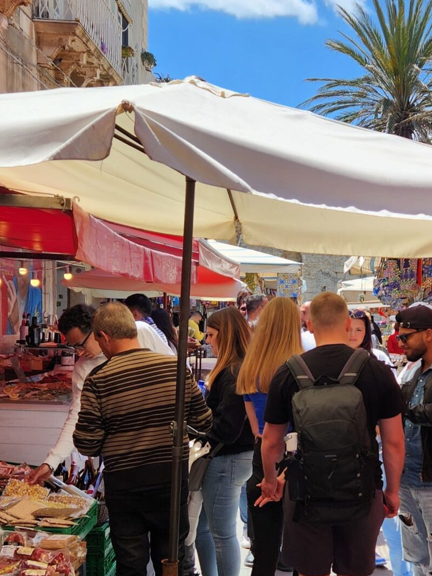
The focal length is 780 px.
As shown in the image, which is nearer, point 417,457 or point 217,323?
point 417,457

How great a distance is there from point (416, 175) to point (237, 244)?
2563 mm

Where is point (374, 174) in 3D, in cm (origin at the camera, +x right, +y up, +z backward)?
(62, 43, -307)

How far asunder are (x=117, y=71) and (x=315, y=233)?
43.2 ft

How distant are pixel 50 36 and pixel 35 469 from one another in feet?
31.0

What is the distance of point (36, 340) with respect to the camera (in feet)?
44.5

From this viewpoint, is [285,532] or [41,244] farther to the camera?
[41,244]

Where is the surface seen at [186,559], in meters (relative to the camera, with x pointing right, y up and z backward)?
(-0.21, -1.86, -5.25)

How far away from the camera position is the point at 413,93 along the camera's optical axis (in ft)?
80.0

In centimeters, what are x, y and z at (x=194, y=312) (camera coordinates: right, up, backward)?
(-64, -85, -2541)

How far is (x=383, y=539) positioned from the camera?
23.4ft

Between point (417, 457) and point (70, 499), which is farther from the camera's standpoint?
point (70, 499)

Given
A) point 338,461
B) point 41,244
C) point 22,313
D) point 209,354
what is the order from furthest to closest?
point 209,354, point 22,313, point 41,244, point 338,461

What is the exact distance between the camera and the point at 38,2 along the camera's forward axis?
1397cm

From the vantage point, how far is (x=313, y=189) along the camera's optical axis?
3.05 m

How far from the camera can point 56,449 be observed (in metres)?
5.29

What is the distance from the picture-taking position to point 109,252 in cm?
651

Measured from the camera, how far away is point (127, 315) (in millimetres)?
4507

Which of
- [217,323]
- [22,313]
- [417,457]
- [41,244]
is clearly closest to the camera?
[417,457]

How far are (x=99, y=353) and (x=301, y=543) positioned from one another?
8.98 feet

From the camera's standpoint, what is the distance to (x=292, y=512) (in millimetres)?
3891

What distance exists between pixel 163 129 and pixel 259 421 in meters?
2.36

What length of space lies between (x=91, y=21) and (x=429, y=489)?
14.6 meters
